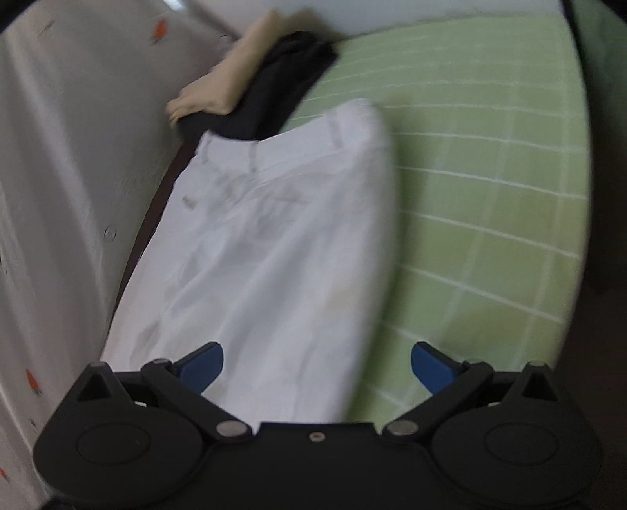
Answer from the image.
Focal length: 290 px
Q: I'd like the distance from the camera to the surface at <136, 261>. In m, please.
A: 0.551
Q: Locate the white trousers and estimate the distance from the camera (m).
A: <266, 251>, 0.229 m
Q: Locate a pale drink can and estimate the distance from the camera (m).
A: Pale drink can not visible.
Q: The surface at <310, 39> from the surface at <485, 243>, distance, in m?
A: 0.432
Q: Give the pixel coordinates of a beige garment.
A: <227, 86>
Q: What is the true 3D distance from the surface at <454, 183> to the green checked sheet seen at <489, 188>, in m?
A: 0.027
Q: Which of these two is further from the camera: the surface at <510, 290>, the folded black garment seen at <285, 93>?
A: folded black garment seen at <285, 93>
